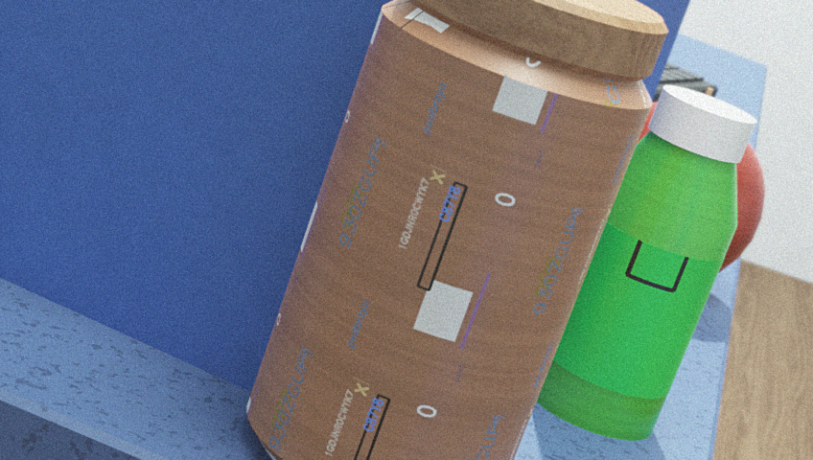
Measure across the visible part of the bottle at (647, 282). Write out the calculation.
True size: about 10.9 cm
Opposite edges: (590, 432), (719, 100)
Size in pixels = sqrt((719 - 590)^2 + (432 - 100)^2) = 356 px
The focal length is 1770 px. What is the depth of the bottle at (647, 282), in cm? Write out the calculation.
Distance from the camera = focal length * true size / size in pixels = 1770 * 10.9 / 356 = 54.2 cm
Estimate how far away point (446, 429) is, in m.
0.43
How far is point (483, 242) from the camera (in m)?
0.41
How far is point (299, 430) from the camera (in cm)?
43.7
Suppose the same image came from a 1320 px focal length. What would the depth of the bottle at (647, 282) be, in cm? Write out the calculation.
Distance from the camera = focal length * true size / size in pixels = 1320 * 10.9 / 356 = 40.4 cm
